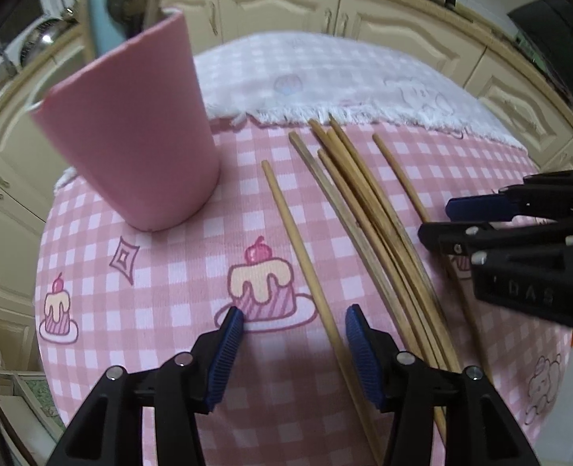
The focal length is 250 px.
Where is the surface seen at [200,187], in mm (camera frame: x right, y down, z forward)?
(-50, -27, 134)

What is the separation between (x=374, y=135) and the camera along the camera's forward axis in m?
0.174

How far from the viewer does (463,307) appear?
0.124 m

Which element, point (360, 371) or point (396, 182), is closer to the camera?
point (360, 371)

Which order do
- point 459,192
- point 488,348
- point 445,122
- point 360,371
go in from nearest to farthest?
point 360,371 → point 488,348 → point 459,192 → point 445,122

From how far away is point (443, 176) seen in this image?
0.165m

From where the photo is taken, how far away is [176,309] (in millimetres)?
121

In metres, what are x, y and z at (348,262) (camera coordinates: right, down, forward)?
(0.035, 0.016, 0.135)

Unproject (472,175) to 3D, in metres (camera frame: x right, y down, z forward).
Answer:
(0.165, -0.055, 0.169)

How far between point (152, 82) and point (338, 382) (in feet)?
0.519

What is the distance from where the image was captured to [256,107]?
0.178 metres

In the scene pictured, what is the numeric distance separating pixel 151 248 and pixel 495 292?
6.74 inches

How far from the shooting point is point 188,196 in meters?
0.130

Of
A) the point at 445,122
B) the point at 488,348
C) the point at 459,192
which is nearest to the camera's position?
the point at 488,348

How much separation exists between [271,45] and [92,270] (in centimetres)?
29.6

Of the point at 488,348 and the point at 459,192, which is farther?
the point at 459,192

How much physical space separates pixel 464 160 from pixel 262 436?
26.1cm

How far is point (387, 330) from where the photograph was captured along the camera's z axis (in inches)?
4.71

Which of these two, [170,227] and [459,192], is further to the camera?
[459,192]

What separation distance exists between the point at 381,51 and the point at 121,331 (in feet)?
1.331

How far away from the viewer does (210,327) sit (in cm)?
11.8

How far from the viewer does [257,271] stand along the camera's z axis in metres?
0.131

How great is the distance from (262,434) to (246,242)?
0.108 m
